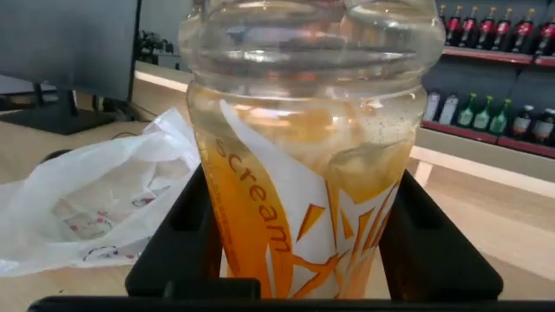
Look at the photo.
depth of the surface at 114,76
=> 65.6 cm.
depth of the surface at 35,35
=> 69.3 cm.
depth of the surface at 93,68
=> 65.6 cm.
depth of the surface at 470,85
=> 176.5 cm.
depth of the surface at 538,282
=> 37.9 cm.
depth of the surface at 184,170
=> 51.3 cm.
